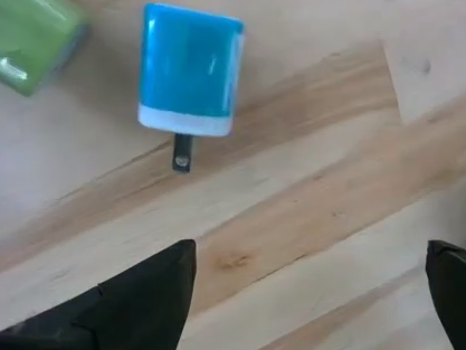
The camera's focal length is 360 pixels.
**Question:** Work out how much the end effector should move sideways and vertically to point at the blue charger block located at (191, 53).
**Answer:** 3.4 cm to the left, 5.7 cm up

**Question:** How far to the side of the end effector does the green charger block located at (10, 26) lie?
**Answer:** 7.5 cm to the left

**Question:** What is the depth gap between the gripper fingertips and the blue charger block located at (191, 53), along the approach direction only?
**Answer:** roughly 1.0 cm

**Question:** vertical offset of the green charger block located at (10, 26) from the tool axis in the gripper's frame?
**Answer:** 6.3 cm up

